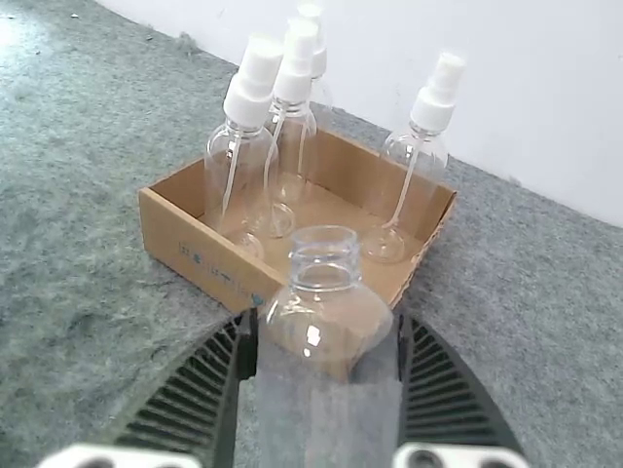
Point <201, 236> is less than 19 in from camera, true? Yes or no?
yes
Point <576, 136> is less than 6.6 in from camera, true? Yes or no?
no
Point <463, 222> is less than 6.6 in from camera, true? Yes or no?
no
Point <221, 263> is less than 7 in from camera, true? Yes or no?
no
